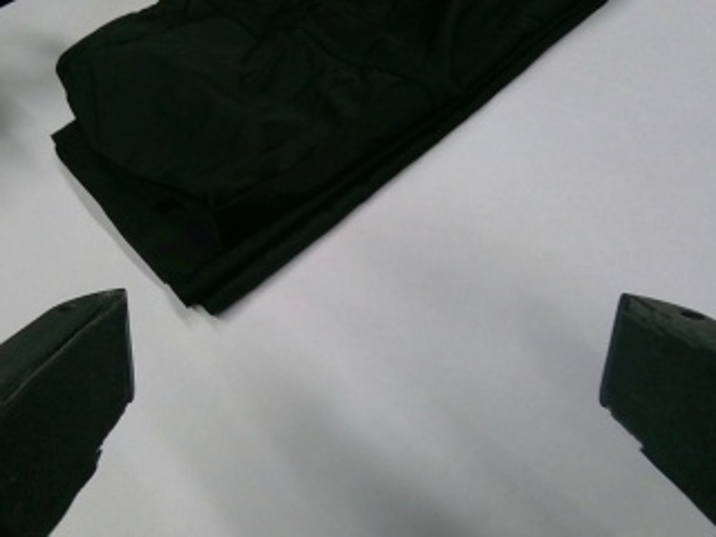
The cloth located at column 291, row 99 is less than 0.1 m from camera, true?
No
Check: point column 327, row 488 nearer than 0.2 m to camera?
Yes
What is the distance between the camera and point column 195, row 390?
0.152 m
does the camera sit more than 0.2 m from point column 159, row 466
No
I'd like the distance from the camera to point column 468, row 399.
0.136 m
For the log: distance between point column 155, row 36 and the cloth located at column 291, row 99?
0.100 m
